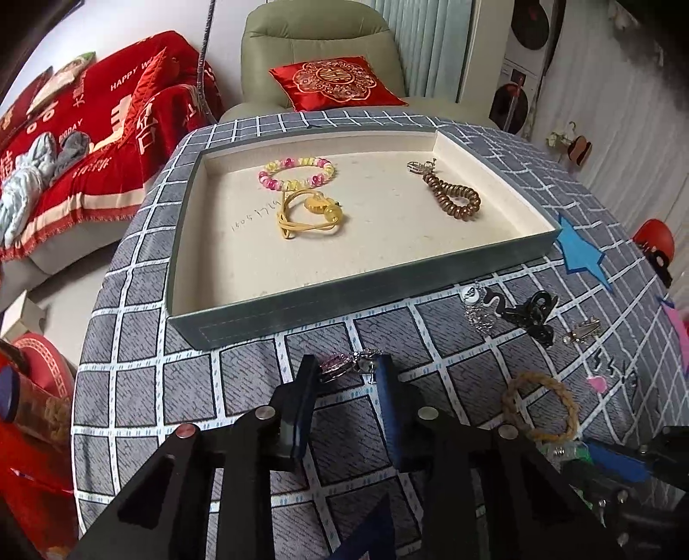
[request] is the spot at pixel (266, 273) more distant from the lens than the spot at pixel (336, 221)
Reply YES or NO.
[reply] NO
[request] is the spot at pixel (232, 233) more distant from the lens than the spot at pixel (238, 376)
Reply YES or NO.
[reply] YES
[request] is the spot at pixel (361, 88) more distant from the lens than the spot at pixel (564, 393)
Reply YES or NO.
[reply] YES
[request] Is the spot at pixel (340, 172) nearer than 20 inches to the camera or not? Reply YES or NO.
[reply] YES
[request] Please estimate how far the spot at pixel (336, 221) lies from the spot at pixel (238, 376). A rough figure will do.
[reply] 5 inches
